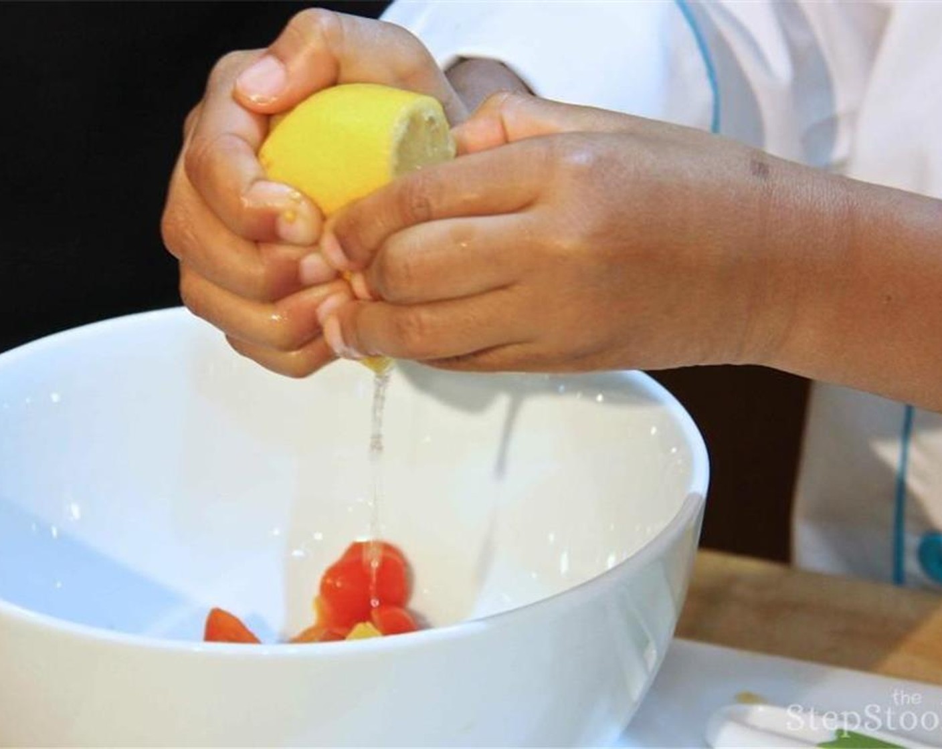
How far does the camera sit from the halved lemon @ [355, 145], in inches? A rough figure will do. 23 in
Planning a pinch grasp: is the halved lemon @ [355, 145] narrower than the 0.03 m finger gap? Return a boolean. false
